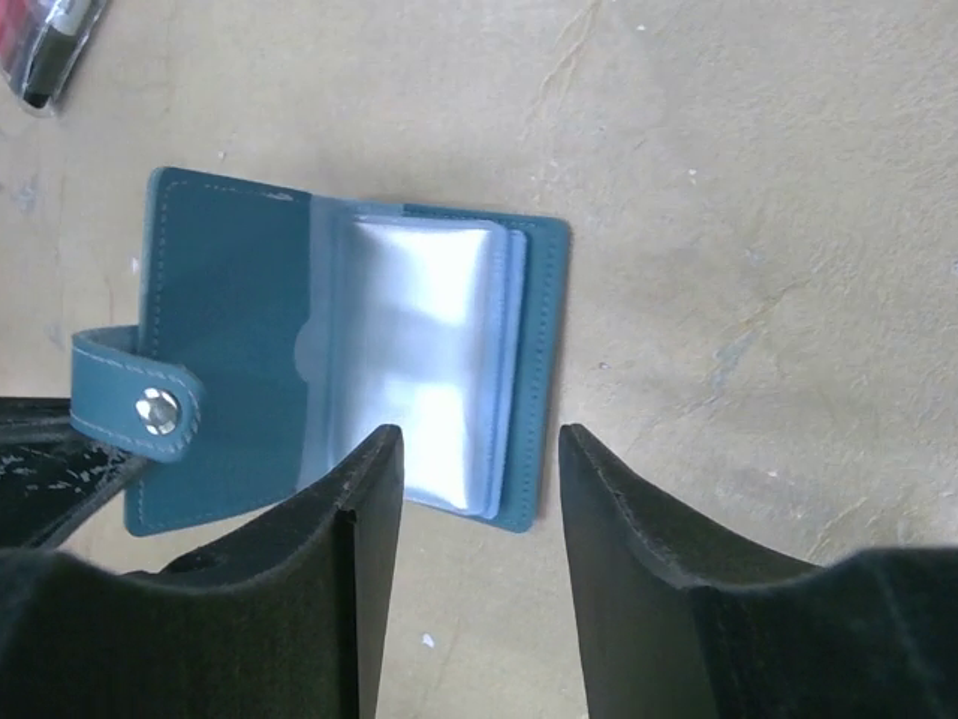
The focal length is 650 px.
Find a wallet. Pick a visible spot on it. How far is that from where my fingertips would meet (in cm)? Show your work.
Where the fingertips would meet: at (479, 437), depth ≈ 15.0 cm
Wallet: at (349, 315), depth ≈ 22.6 cm
Ahead = object depth - fingertip depth = 22.6 - 15.0 = 7.6 cm
Right of the fingertips ≈ -4.6 cm
Down from the fingertips ≈ -3.4 cm
Distance = √(ahead² + right² + down²) = √(7.6² + (-4.6)² + (-3.4)²) = 9.5 cm
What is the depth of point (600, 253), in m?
0.192
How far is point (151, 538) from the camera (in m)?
0.338
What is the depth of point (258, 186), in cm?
18.4
